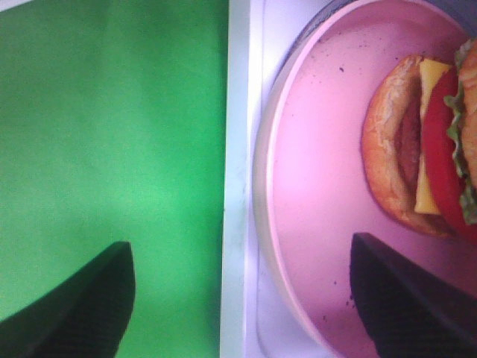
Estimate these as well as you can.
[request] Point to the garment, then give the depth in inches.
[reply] I can't spot any garment.
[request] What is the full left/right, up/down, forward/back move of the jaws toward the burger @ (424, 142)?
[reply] Right: 4.0 in, then up: 0.5 in, then forward: 3.5 in
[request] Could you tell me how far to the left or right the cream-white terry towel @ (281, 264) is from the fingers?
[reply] The camera can't see the cream-white terry towel from here.
